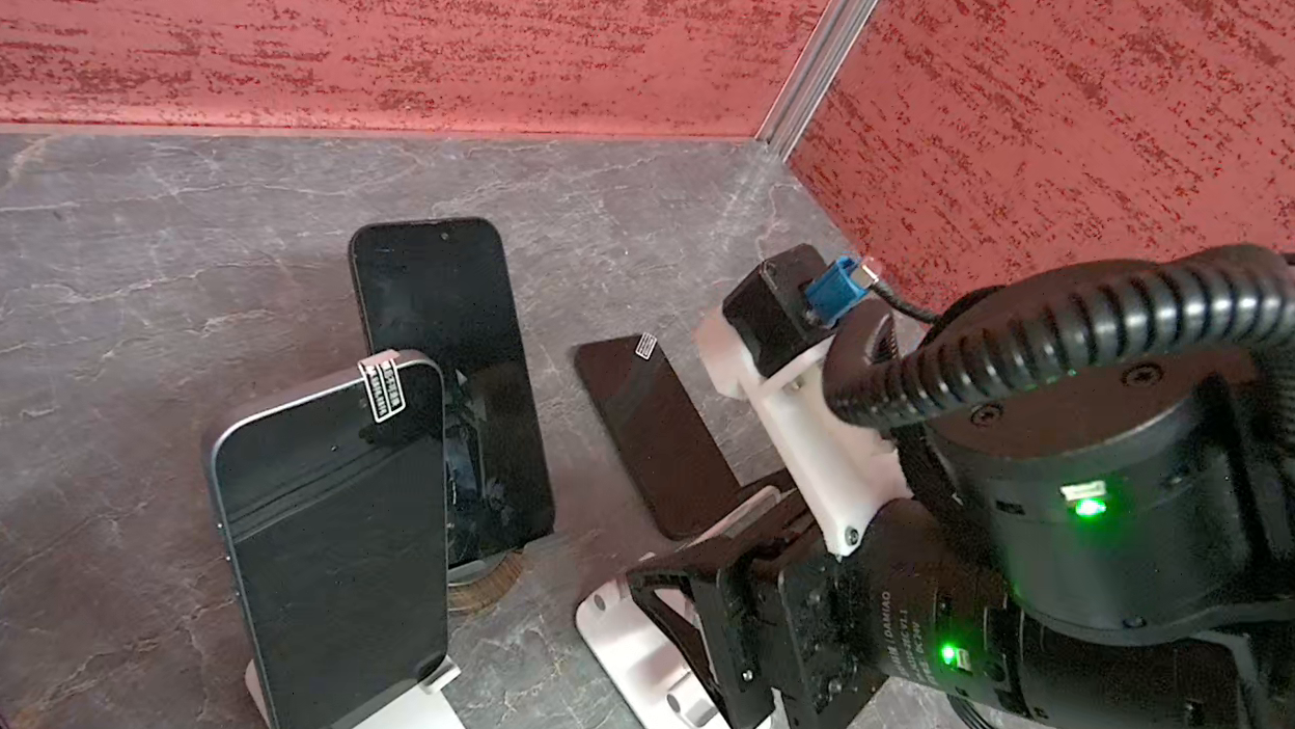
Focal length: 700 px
the phone at x=324, y=460 physical width: 7.0 centimeters
